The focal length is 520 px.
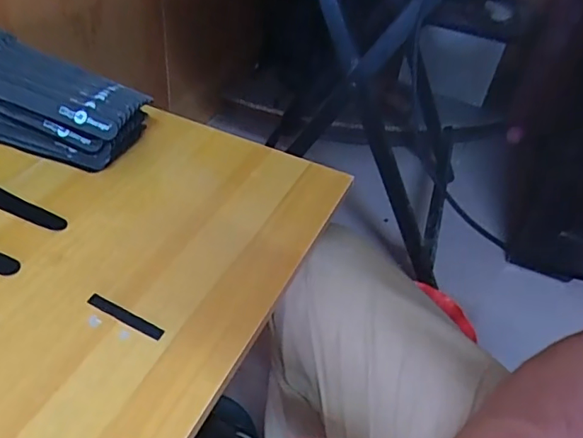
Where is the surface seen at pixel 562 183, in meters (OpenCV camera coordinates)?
(0.581, -0.075, 1.153)

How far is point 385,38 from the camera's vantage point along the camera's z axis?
2.772 ft

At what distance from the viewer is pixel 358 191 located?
4.068ft

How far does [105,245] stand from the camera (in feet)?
1.50

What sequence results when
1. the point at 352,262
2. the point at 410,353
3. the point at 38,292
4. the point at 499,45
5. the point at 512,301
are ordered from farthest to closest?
1. the point at 499,45
2. the point at 512,301
3. the point at 352,262
4. the point at 410,353
5. the point at 38,292

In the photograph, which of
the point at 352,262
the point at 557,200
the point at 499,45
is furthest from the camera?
the point at 499,45

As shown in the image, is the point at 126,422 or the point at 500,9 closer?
the point at 126,422

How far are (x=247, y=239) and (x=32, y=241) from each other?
0.633 ft

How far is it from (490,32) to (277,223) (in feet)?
4.25

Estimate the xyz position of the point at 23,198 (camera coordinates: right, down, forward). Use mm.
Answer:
(-257, -19, 487)

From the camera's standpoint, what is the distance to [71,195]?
49.2 centimetres

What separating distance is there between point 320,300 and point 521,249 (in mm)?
856

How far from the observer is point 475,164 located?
153.3cm

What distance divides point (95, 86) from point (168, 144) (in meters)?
0.10

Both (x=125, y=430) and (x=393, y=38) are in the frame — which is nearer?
(x=125, y=430)

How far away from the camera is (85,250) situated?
45.1 centimetres

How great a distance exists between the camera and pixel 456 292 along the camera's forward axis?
126.7cm

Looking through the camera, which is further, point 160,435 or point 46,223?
point 46,223

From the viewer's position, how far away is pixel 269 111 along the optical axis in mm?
1460

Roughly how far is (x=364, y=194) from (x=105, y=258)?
2.848ft

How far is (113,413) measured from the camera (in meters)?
0.35

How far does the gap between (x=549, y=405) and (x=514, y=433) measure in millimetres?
39

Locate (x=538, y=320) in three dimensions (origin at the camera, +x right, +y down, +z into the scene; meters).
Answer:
(0.597, 0.247, 1.301)
